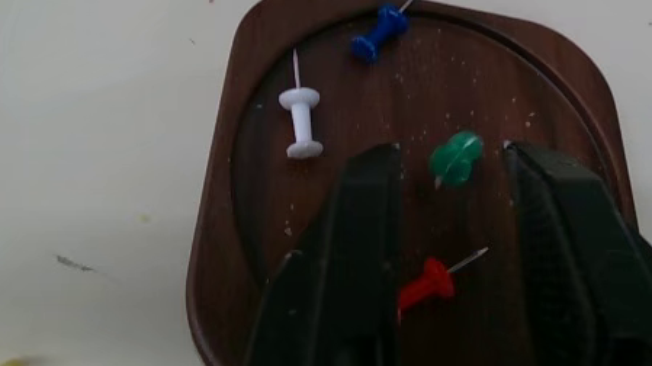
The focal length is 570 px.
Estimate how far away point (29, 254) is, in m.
0.104
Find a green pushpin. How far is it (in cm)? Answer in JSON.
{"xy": [453, 157], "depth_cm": 12.3}
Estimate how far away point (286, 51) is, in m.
0.131
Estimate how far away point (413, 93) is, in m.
0.138
